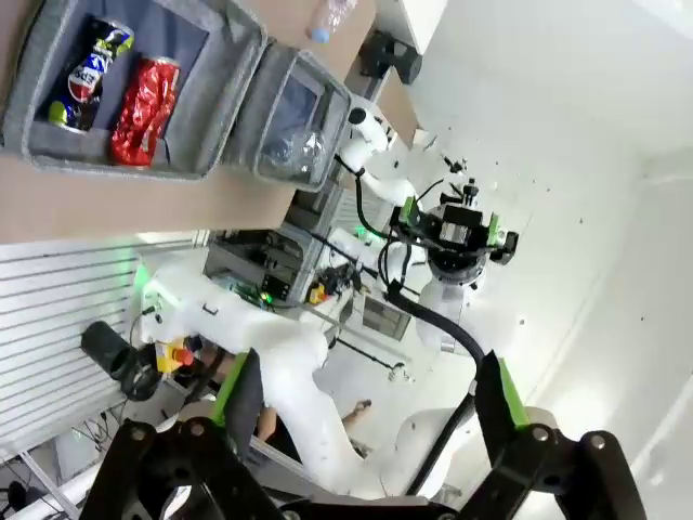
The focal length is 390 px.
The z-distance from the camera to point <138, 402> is 0.92 m.
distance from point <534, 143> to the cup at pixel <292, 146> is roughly 3.02 m
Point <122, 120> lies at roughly 0.36 m from the camera.
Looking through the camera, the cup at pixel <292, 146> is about 0.80 m away.
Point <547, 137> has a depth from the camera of 3.07 m.
